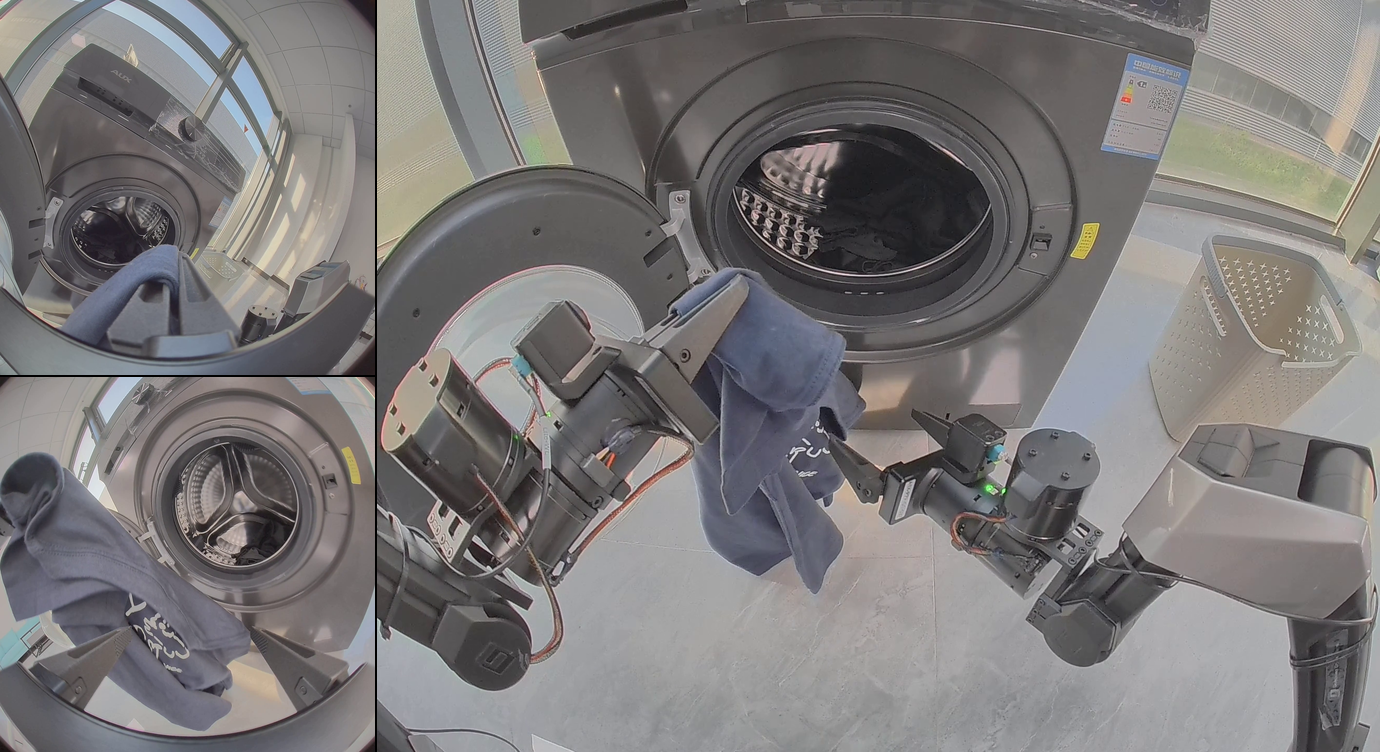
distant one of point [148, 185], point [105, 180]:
point [148, 185]
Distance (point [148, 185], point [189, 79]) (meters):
1.315
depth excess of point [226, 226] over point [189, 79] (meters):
1.069
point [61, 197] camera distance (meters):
0.175
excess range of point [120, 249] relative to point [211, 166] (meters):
0.092
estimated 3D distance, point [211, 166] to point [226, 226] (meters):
1.993
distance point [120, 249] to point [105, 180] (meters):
0.350
